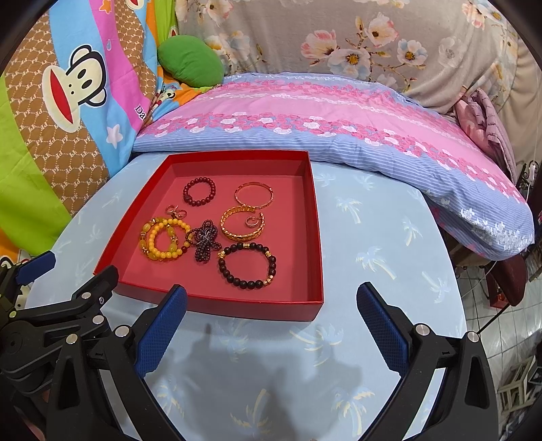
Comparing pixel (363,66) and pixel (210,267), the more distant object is pixel (363,66).
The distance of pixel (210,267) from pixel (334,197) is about 201 millimetres.
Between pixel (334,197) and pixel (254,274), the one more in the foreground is pixel (254,274).
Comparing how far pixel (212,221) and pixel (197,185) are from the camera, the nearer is pixel (212,221).
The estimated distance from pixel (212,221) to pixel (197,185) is 94 millimetres.
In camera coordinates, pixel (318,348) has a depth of 169 millimetres.
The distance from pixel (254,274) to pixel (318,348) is 103 millimetres.
